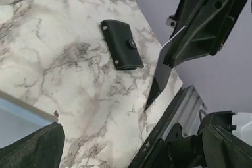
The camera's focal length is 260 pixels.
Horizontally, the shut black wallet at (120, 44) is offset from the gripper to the left.
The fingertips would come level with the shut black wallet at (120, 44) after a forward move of 33cm.
